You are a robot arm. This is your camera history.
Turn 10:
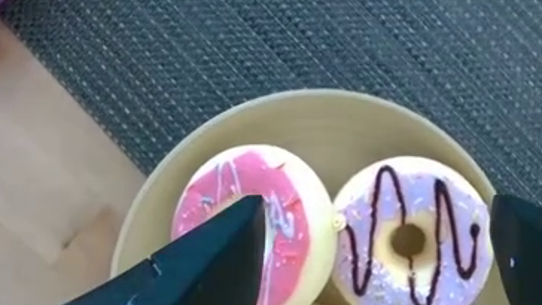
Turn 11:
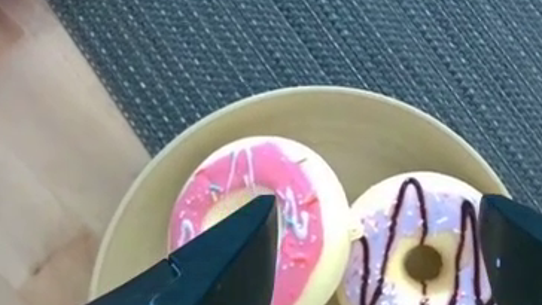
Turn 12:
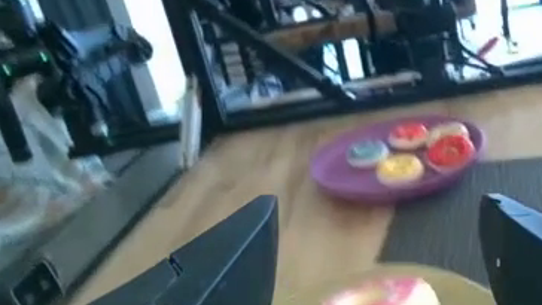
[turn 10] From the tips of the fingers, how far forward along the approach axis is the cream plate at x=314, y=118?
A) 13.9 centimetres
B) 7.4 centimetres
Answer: A
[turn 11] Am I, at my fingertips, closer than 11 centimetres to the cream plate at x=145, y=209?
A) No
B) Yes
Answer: A
